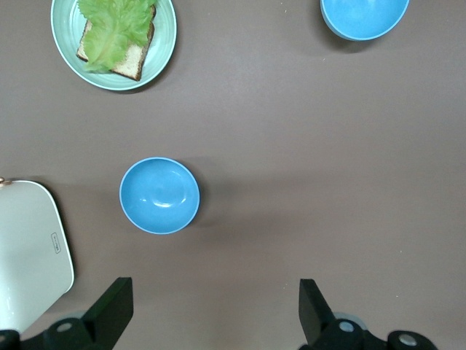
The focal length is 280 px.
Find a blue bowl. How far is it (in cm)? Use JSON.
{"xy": [159, 189], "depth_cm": 50.7}
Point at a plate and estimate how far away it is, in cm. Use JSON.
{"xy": [68, 22], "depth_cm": 45.6}
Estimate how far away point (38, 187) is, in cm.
50.6
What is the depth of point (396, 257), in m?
0.55
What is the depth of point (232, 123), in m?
0.50
